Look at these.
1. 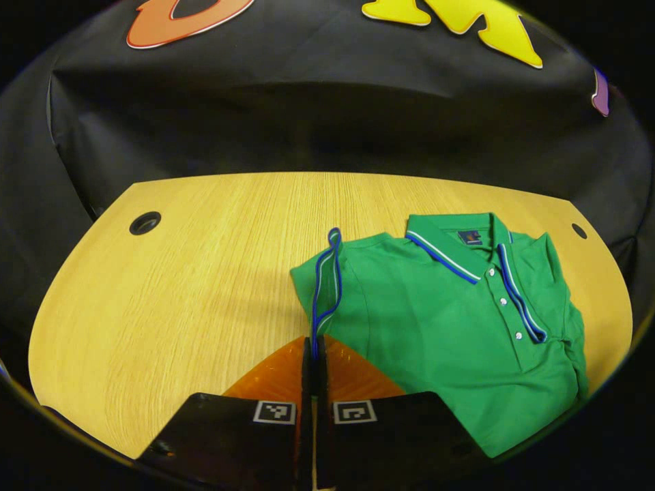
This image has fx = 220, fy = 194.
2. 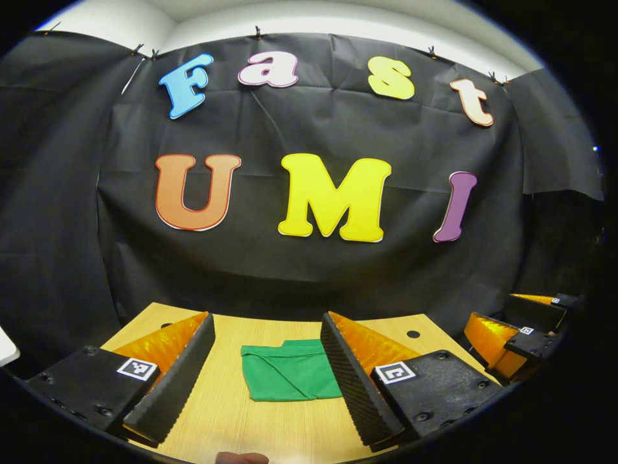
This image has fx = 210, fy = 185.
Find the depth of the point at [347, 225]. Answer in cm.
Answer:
Its depth is about 59.3 centimetres.
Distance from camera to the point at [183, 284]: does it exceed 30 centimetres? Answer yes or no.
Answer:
yes
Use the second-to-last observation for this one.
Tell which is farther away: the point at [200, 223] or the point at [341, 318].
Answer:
The point at [200, 223], by depth.
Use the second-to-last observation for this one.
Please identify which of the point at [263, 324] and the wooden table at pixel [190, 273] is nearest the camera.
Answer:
It looks like the point at [263, 324] is nearer.
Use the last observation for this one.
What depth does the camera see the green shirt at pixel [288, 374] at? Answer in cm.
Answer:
That's 39.4 centimetres.
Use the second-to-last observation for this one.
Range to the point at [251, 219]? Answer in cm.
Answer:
Roughly 22.8 centimetres from the viewpoint.
